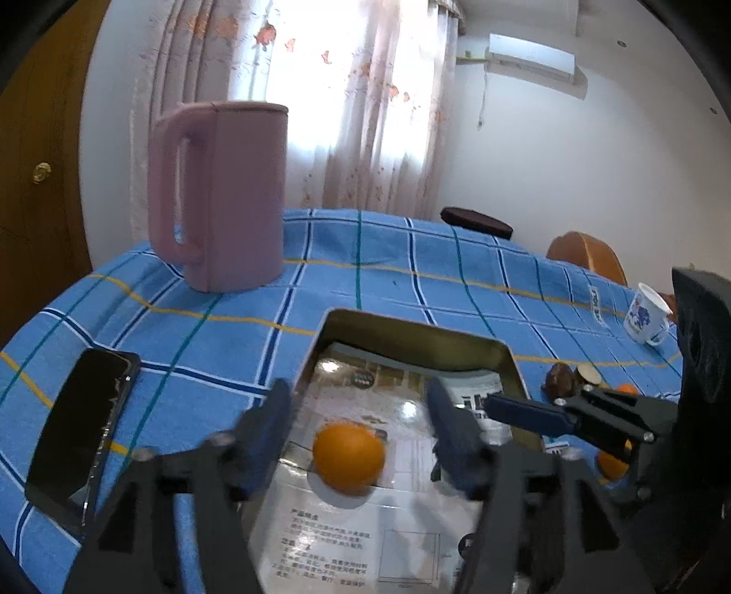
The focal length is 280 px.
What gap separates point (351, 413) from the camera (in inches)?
7.10

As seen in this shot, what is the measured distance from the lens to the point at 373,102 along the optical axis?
1.251 meters

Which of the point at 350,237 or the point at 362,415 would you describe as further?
the point at 350,237

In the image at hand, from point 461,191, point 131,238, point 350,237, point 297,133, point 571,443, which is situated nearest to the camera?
point 571,443

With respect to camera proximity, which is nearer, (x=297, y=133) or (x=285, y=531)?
(x=285, y=531)

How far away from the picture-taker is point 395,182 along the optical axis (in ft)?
5.978

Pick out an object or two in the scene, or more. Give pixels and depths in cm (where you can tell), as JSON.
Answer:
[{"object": "white cup", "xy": [647, 320]}, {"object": "black phone", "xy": [79, 430]}, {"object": "orange", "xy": [348, 452], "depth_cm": 12.3}, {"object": "brown chair", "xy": [585, 255], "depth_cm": 115.7}, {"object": "dark stool", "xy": [474, 221], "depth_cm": 193.3}, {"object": "tall pink jug", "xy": [223, 196], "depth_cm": 24.6}]

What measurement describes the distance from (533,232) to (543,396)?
2.474 metres

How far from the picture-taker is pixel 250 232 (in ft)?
0.931

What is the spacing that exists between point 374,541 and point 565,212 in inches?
106.37

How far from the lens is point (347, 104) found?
1136 millimetres

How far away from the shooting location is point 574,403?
4.59 inches

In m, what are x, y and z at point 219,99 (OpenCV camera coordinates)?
(-0.448, -0.633, 0.630)

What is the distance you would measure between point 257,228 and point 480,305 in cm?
29.4

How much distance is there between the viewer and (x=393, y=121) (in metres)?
1.518

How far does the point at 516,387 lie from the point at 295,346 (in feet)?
0.586

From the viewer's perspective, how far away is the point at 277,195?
29.8 cm

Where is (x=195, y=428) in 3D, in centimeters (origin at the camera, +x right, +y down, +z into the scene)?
(-10.9, 8.3, 14.1)
